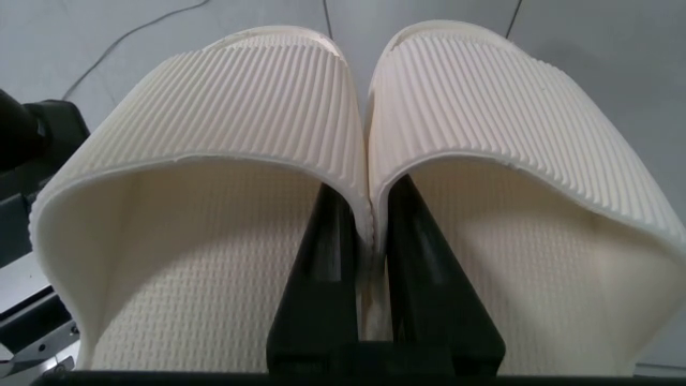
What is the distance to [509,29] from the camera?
0.241 meters

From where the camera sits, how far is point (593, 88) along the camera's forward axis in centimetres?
21.4
